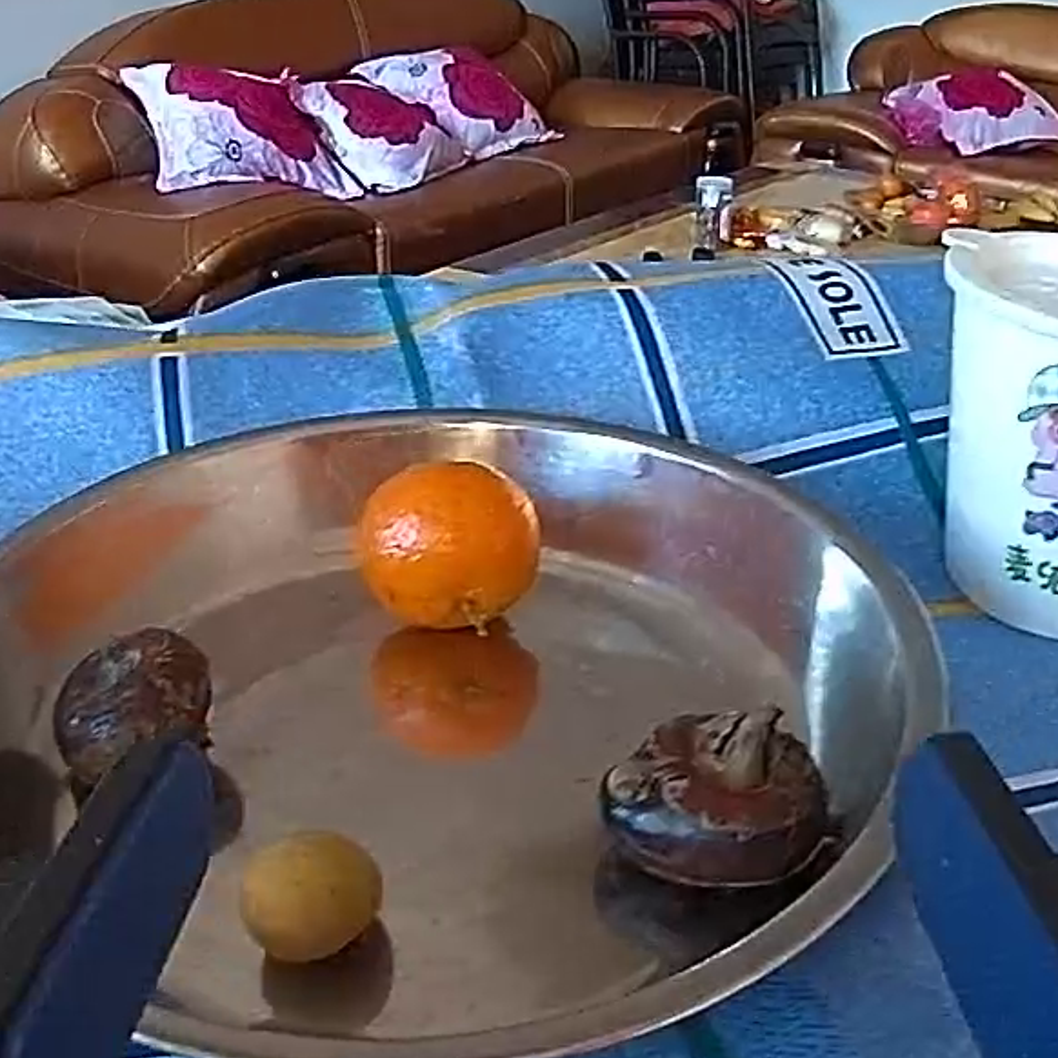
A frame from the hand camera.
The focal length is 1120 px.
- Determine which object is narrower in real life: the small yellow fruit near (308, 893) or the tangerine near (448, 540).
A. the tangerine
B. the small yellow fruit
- B
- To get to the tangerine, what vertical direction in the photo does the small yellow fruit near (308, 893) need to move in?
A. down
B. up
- B
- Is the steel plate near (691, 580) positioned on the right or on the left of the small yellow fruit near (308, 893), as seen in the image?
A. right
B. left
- A
